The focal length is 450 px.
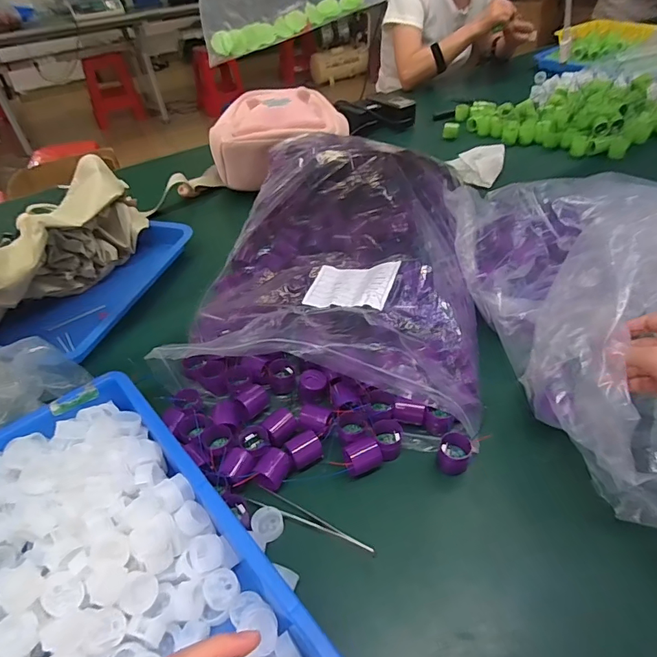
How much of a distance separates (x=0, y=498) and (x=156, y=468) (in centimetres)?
12.7

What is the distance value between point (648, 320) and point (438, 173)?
0.366 metres

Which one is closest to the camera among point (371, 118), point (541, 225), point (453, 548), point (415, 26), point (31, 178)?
point (453, 548)

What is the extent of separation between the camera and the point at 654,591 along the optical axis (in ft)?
1.111

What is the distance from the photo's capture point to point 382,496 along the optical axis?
1.343ft

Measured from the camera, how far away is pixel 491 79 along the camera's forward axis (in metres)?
1.500

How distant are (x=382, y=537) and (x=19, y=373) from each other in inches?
15.00

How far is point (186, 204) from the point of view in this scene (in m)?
0.880

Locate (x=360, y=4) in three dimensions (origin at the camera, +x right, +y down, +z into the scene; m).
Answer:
(0.021, -0.223, 0.324)

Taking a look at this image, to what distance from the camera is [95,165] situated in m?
0.713

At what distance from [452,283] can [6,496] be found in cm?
48.7

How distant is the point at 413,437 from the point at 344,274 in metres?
0.201

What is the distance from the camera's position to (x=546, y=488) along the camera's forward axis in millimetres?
406

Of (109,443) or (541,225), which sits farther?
(541,225)

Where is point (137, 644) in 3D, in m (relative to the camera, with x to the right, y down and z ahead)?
(-0.137, 0.226, 0.302)

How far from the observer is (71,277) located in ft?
2.118

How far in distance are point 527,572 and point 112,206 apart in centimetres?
73.5

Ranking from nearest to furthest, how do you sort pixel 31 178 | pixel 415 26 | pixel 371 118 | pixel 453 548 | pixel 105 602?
pixel 105 602, pixel 453 548, pixel 371 118, pixel 415 26, pixel 31 178

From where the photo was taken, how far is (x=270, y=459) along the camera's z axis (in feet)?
1.367

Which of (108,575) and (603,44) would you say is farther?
(603,44)

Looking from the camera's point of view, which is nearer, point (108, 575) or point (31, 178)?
point (108, 575)

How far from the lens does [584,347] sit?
14.97 inches

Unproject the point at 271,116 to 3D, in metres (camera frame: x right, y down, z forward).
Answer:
(-0.107, -0.389, 0.850)
